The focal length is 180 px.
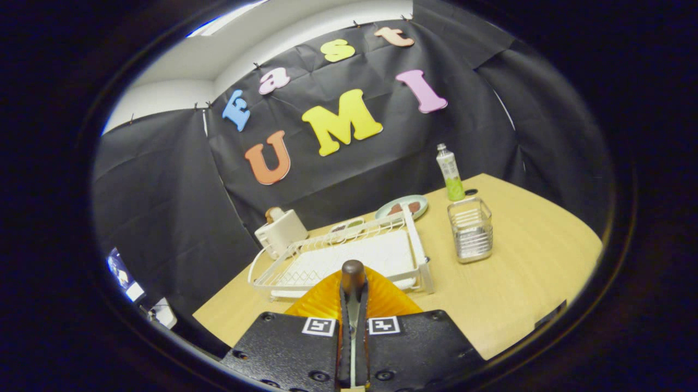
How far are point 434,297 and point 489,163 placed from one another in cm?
85.2

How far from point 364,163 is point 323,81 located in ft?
1.921

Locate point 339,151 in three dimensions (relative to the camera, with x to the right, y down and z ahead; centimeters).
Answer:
(-7.2, -27.9, 83.5)

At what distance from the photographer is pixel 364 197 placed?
884mm

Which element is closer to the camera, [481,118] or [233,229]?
[481,118]

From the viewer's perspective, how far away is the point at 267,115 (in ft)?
2.658

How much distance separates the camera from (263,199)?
97.0 centimetres

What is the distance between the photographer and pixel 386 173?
830 mm

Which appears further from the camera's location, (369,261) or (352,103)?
(352,103)

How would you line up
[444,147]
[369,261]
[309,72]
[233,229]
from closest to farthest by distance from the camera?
[369,261] < [444,147] < [309,72] < [233,229]

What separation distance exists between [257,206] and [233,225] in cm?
25.7

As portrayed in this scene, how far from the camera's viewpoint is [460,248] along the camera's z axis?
0.868ft

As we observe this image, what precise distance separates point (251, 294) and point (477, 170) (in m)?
1.147

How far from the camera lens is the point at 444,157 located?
485 millimetres

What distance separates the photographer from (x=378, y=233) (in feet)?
1.822

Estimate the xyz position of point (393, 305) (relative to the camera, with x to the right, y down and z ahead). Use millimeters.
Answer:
(23, 71, 82)

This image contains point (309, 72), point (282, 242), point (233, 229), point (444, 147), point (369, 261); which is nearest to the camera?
point (369, 261)

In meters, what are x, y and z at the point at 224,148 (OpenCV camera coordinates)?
(-0.874, -0.398, 0.891)

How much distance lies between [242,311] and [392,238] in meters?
0.508

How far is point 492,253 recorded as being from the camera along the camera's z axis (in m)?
0.238

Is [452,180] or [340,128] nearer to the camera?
[452,180]

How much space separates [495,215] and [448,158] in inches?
9.70

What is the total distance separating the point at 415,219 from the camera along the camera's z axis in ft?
1.779
